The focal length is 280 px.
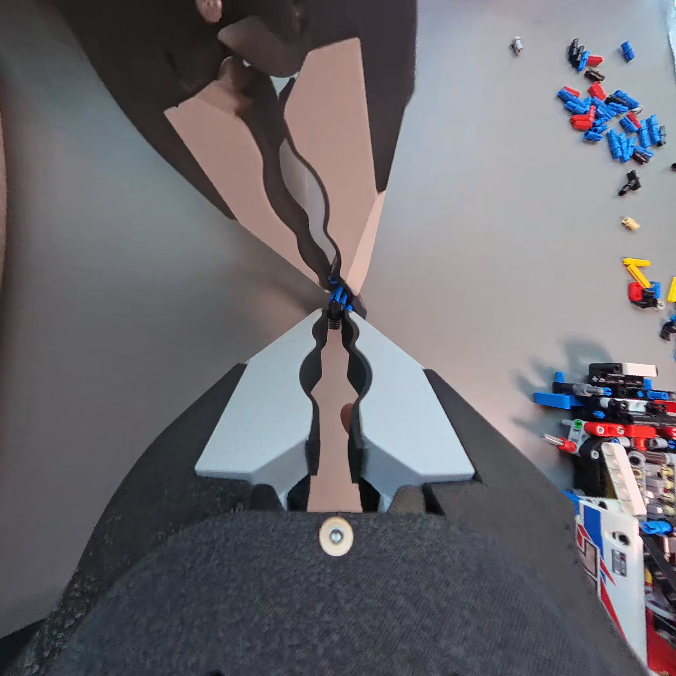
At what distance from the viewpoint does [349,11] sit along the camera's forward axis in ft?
0.22

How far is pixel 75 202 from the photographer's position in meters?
0.16

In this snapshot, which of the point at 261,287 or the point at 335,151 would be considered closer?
the point at 335,151

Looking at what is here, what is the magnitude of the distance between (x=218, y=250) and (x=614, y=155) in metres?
0.33

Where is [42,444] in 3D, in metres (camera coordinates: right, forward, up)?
(-0.154, 0.147, -0.056)

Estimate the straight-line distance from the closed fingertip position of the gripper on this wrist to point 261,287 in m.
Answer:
0.06

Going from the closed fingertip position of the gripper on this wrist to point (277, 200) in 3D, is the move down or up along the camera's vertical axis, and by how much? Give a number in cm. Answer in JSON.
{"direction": "up", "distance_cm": 4.2}

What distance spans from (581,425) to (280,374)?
213 mm

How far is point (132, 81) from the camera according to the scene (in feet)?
0.28

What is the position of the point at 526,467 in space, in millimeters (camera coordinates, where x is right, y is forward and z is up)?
(43, 65, -30)

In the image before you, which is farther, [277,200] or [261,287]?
[261,287]

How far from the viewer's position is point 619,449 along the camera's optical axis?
17.4 centimetres

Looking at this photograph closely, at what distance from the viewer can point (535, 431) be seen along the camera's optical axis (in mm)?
205

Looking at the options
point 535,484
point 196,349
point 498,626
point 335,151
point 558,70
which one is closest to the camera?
point 498,626

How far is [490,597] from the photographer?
43mm

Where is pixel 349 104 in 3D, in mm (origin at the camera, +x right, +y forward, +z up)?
(3, 81, 67)

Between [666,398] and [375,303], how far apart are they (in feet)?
0.70

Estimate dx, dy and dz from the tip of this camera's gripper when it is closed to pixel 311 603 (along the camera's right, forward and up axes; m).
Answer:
(-0.004, -0.111, -0.054)

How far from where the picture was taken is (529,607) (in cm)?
4.2

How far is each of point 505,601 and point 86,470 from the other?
7.64 inches

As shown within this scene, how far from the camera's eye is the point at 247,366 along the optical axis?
0.10 meters

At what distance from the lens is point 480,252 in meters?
0.21

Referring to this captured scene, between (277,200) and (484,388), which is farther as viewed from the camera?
(484,388)

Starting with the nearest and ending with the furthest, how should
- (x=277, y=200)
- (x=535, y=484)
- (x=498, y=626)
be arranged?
(x=498, y=626) → (x=535, y=484) → (x=277, y=200)

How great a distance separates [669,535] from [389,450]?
0.21 meters

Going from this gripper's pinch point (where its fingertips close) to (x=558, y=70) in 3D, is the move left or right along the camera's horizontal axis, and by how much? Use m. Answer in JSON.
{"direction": "right", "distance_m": 0.185}

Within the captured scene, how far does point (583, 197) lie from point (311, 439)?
0.30 metres
